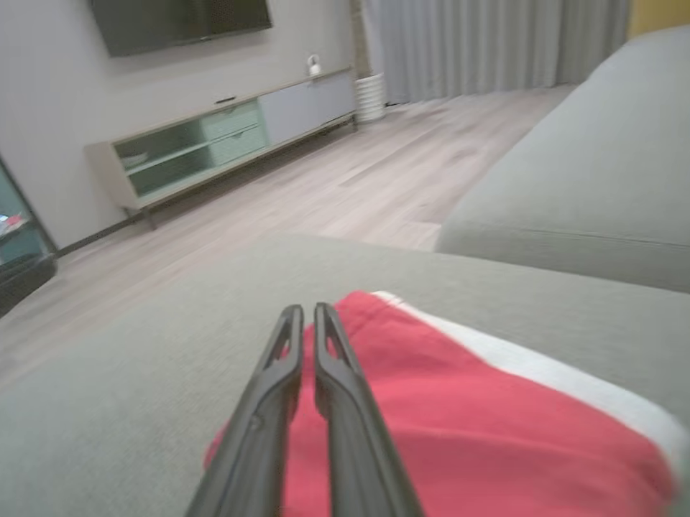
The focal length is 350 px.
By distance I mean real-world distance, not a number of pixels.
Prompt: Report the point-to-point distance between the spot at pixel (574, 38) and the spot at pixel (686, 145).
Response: 316 cm

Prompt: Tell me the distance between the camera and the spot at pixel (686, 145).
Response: Depth: 51 cm.

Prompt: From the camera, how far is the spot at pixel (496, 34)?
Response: Around 322 cm.

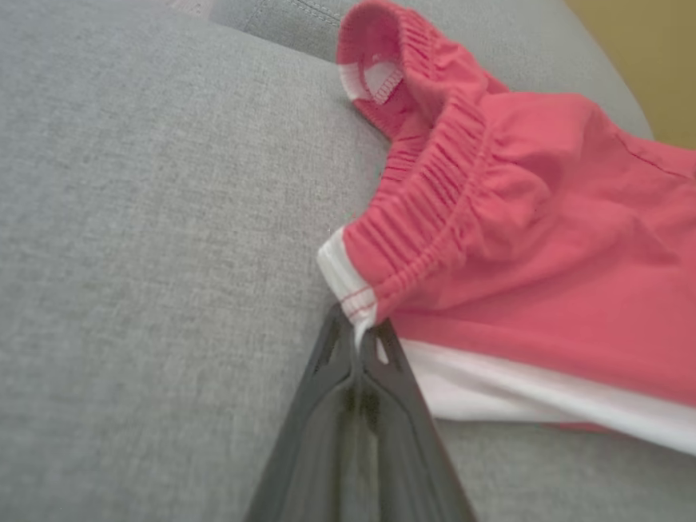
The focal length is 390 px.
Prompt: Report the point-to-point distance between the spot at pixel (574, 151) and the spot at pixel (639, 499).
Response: 11 cm

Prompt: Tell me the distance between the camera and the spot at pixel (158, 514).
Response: Depth: 7 cm.

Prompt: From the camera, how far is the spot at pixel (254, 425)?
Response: Around 9 cm.

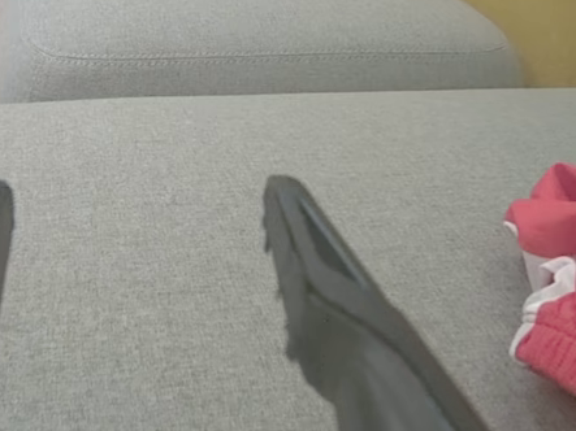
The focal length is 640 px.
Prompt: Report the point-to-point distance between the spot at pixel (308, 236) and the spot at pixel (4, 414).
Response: 17 cm

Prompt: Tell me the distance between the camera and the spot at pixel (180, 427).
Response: Depth: 23 cm.

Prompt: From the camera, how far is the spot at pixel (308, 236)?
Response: Around 10 cm.

